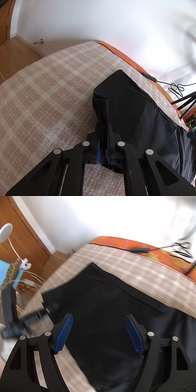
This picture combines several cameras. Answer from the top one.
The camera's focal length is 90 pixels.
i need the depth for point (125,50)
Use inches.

14.8

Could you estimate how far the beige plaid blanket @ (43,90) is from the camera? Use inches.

5.2

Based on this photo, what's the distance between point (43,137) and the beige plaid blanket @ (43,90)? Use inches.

2.9

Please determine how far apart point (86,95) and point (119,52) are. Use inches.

12.1

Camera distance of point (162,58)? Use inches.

12.0

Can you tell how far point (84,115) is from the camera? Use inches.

5.4

